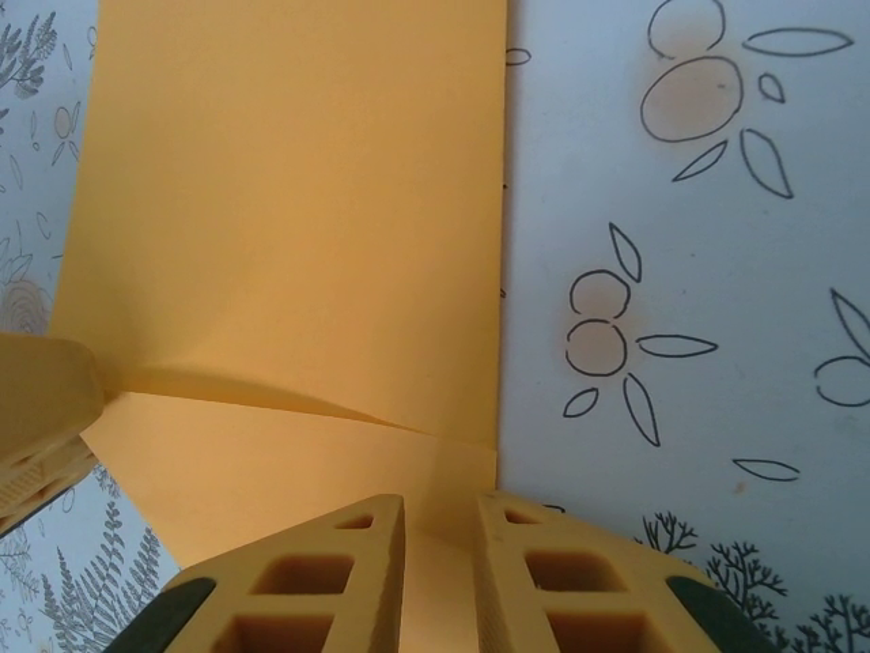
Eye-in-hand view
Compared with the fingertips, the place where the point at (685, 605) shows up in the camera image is lower.
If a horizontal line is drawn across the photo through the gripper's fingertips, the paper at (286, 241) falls above it.
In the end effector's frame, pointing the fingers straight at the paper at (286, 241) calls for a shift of 31 mm to the left and 39 mm up.
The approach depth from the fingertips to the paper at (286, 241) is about 36 mm.
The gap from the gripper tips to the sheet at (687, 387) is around 47 mm.
